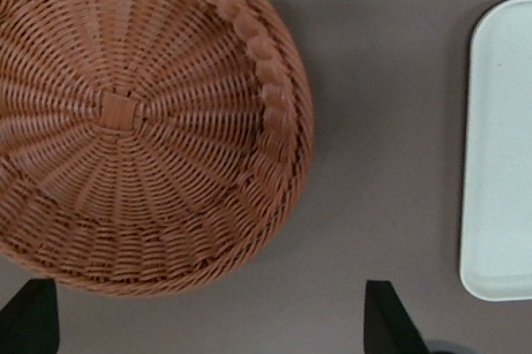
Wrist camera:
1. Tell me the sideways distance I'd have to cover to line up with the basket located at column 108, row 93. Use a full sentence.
The arm's lateral step to align the jaws with the basket is 9.9 cm to the left.
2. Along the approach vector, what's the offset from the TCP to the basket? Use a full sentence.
In the gripper's forward direction, the gap from the tips to the basket measures 24.9 cm.
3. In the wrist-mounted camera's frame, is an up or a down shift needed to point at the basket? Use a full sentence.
The gripper, to aim squarely at the basket, must move in the image up.
